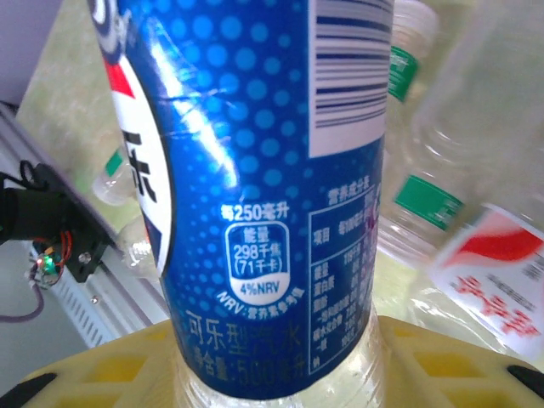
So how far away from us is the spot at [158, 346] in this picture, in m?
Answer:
Depth: 0.074 m.
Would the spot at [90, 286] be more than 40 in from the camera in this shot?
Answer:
No
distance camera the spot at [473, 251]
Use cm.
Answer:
15.8 cm or so.
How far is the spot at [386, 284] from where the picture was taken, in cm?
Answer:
I'd estimate 23.2 cm.
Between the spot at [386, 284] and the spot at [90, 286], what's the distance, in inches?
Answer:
About 13.5 in, straight-line.
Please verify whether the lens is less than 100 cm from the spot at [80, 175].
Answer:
Yes
